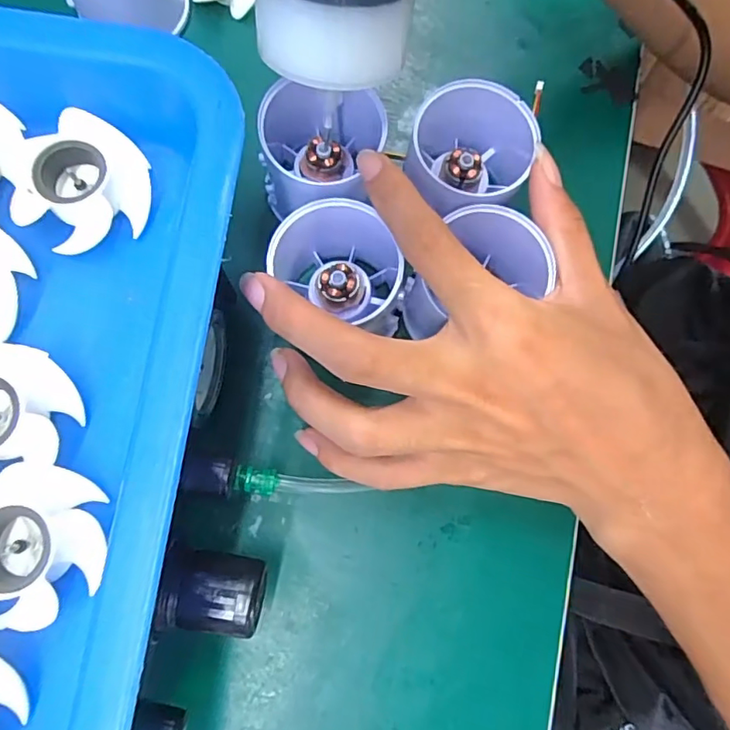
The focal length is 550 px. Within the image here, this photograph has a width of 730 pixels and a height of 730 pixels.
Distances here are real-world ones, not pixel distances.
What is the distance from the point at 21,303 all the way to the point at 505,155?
20.8 cm

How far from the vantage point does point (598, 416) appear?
7.39 inches

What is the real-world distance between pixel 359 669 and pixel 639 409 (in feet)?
0.488

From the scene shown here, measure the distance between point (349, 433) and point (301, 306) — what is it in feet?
0.152

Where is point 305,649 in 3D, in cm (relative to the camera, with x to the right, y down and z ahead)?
(-2.4, 11.6, 22.4)

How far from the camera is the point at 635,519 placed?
0.199 meters

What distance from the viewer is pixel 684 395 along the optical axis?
194 mm

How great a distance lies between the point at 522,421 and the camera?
0.625 feet

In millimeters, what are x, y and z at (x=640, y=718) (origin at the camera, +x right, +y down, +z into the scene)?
(176, 226, 353)

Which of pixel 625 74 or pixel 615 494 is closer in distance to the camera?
pixel 615 494

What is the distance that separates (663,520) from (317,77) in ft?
0.639

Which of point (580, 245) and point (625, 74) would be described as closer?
point (580, 245)

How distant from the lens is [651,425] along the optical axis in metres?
0.188

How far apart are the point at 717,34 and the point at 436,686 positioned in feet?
1.008

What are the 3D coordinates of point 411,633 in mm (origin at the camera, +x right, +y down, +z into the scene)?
(19, 111, 227)

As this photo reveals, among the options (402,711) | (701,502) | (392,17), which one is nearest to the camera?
(392,17)

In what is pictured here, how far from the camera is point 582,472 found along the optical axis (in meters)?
0.197

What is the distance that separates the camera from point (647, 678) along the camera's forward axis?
35.4 centimetres

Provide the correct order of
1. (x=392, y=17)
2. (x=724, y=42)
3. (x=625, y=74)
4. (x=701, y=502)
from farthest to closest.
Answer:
(x=625, y=74) → (x=724, y=42) → (x=701, y=502) → (x=392, y=17)

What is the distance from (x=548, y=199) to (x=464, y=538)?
0.143m

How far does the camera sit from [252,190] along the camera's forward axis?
10.18 inches

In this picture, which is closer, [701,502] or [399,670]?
[701,502]

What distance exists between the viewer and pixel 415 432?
192 millimetres
